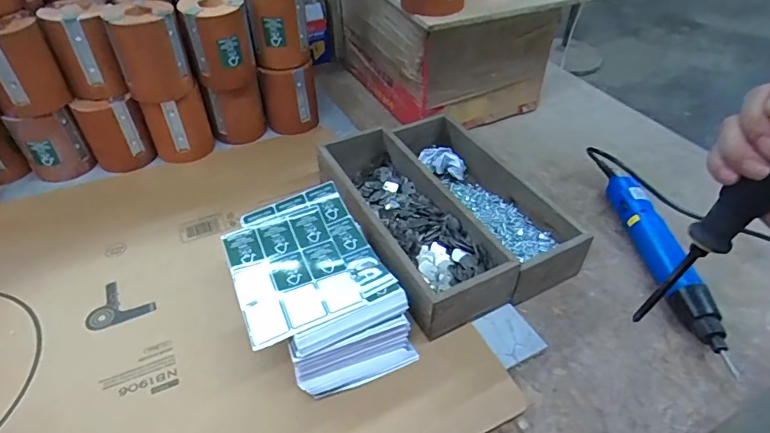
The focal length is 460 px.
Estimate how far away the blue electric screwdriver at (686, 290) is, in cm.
52.1
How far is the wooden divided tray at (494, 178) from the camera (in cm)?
55.0
